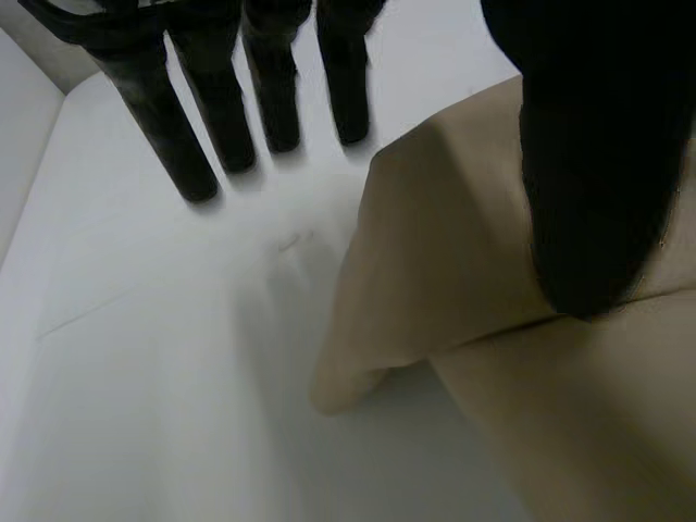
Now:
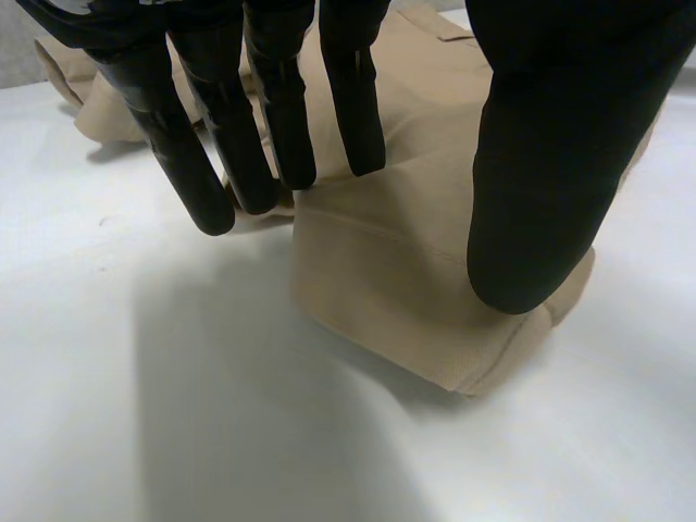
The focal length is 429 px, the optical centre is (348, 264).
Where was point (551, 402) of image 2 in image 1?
out of view
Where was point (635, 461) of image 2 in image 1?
out of view
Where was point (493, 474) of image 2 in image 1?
out of view
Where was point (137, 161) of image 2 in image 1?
[382, 46]
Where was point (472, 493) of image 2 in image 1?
out of view
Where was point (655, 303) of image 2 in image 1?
out of view
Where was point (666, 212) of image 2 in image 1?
out of view
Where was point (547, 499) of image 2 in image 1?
out of view
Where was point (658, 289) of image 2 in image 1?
out of view
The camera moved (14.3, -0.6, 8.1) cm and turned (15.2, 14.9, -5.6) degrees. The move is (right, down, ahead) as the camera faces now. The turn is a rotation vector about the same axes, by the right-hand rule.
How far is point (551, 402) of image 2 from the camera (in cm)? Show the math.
In image 1: out of view, so can't triangulate
Depth ≈ 24.1 cm
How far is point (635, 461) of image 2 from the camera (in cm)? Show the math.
In image 1: out of view, so can't triangulate
Depth ≈ 21.9 cm
